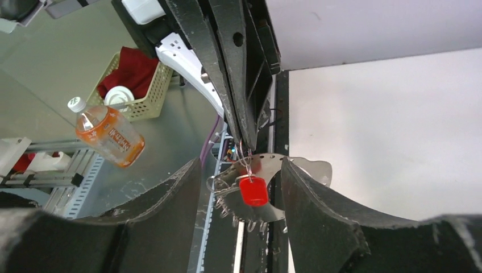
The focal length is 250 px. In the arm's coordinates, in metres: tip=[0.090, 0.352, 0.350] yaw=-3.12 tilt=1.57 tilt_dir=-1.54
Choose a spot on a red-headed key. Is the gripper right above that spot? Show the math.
Red-headed key: at (253, 189)
Going straight down, the gripper lands at: (290, 270)
Offset right in the image ≈ -0.003 m
Offset up in the image ≈ 0.012 m
Image right, in the arm's axes = (cos(yaw), sin(yaw)) = (cos(-3.12), sin(-3.12)) = (-1.000, -0.022)
Image up, in the arm's axes = (-sin(yaw), cos(yaw)) = (0.022, -1.000)
Move = offset right × image right + offset up × image up = -0.003 × (-1.000, -0.022) + 0.012 × (0.022, -1.000) = (0.003, -0.012) m
Target = tip + move = (0.090, 0.352) + (0.003, -0.012) = (0.093, 0.340) m
Length of the move = √(0.003² + (-0.012)²) = 0.012 m
Lined up (within 0.02 m)? 0.012 < 0.02, so yes
